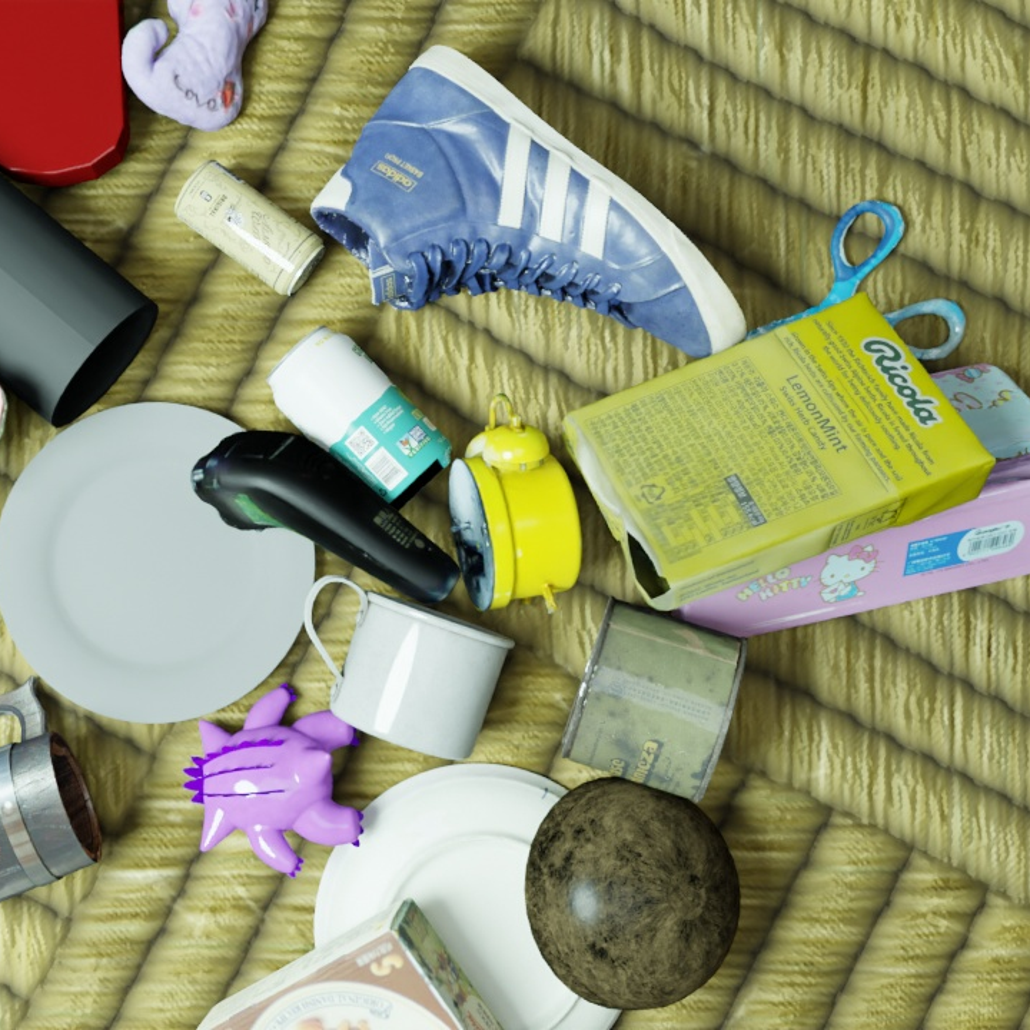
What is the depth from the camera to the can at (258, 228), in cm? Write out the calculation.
Edge pixels: (185, 182), (310, 273)
True size parallel to the image plane ≈ 8.6 cm
Apparent size = √((310 − 185)² + (273 − 182)²) = 155 px
Focal length ≈ 1310 px
Distance = focal length × true size / apparent size = 1310 × 8.6 / 155 = 72.7 cm
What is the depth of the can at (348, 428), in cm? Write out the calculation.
Edge pixels: (291, 349), (424, 485)
True size parallel to the image plane ≈ 10.4 cm
Apparent size = √((424 − 291)² + (485 − 349)²) = 190 px
Distance = focal length × true size / apparent size = 1310 × 10.4 / 190 = 71.7 cm
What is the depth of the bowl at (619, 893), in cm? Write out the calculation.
Edge pixels: (623, 777), (623, 1009)
True size parallel to the image plane ≈ 12.0 cm
Apparent size = 1009 − 777 = 232 px
Distance = focal length × true size / apparent size = 1310 × 12.0 / 232 = 67.8 cm
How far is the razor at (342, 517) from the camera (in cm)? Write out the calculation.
Edge pixels: (193, 466), (460, 575)
True size parallel to the image plane ≈ 15.3 cm
Apparent size = √((460 − 193)² + (575 − 466)²) = 288 px
Distance = focal length × true size / apparent size = 1310 × 15.3 / 288 = 69.6 cm
